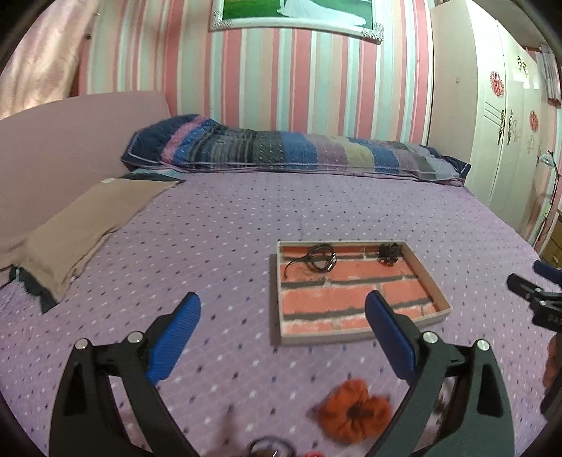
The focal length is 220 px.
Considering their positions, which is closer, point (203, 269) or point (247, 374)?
point (247, 374)

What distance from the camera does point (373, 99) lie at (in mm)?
1396

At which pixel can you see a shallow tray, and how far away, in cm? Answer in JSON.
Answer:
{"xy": [443, 303], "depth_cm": 32.8}

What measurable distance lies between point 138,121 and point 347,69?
61.82 inches

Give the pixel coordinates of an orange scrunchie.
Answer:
[354, 413]

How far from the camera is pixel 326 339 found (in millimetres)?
293

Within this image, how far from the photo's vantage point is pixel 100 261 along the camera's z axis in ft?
1.398

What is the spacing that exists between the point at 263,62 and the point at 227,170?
3.321ft

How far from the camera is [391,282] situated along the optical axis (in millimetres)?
421

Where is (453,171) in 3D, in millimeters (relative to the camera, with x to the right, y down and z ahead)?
(1202, -410, 1110)

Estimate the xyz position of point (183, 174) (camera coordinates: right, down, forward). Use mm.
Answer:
(-502, -288, 1009)

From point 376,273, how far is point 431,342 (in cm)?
41.9

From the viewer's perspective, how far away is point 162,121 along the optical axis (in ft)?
3.937

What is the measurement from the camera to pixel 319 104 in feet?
4.781

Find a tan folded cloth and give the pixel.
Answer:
[87, 228]

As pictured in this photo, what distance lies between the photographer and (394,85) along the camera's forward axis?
51.49 inches

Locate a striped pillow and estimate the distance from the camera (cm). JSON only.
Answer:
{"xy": [281, 147], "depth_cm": 107.2}

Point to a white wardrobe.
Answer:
(498, 140)

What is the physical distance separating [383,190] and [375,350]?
81.1cm

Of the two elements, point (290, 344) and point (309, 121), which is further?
point (309, 121)

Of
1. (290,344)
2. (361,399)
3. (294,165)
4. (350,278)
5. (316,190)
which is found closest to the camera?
(361,399)

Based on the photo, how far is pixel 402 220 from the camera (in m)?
0.665
